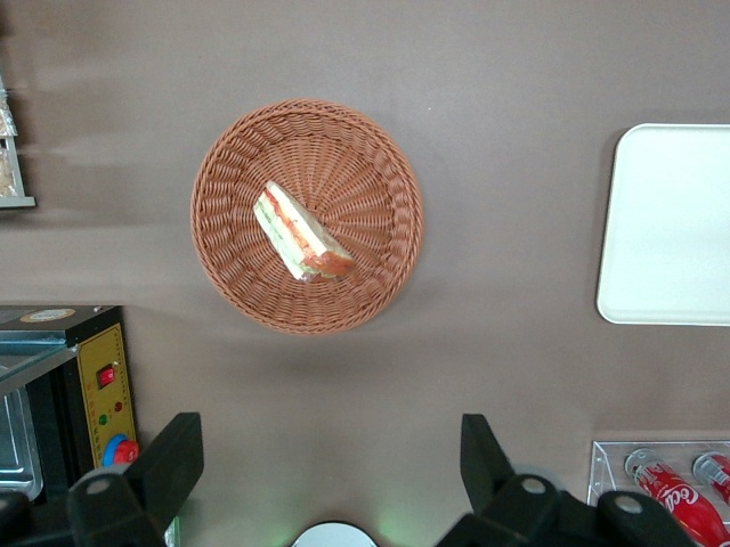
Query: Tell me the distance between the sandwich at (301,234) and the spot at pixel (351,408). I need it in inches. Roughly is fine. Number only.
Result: 12
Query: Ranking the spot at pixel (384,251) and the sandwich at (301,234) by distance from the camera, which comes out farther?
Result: spot at pixel (384,251)
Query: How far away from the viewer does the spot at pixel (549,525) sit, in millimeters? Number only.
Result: 93
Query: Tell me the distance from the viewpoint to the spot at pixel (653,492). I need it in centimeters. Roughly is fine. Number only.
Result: 59
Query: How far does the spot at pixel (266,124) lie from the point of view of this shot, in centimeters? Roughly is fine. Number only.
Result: 54
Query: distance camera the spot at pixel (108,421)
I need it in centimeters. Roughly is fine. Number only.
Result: 60
